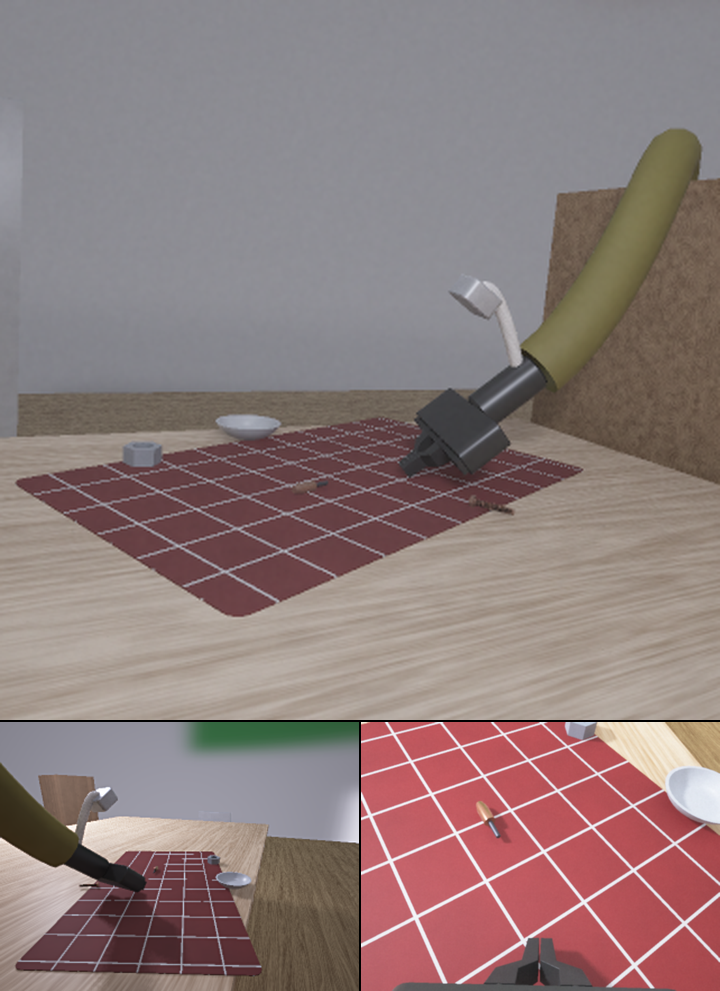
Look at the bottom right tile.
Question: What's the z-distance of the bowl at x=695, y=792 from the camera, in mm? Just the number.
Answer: 269

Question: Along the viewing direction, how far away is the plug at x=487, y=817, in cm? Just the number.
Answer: 21.9

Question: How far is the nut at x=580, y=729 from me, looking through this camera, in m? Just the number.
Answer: 0.300

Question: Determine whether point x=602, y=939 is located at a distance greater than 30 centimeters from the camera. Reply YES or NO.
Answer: NO.

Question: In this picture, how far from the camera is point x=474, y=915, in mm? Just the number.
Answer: 183

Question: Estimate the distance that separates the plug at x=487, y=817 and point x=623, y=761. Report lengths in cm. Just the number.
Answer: 17.3

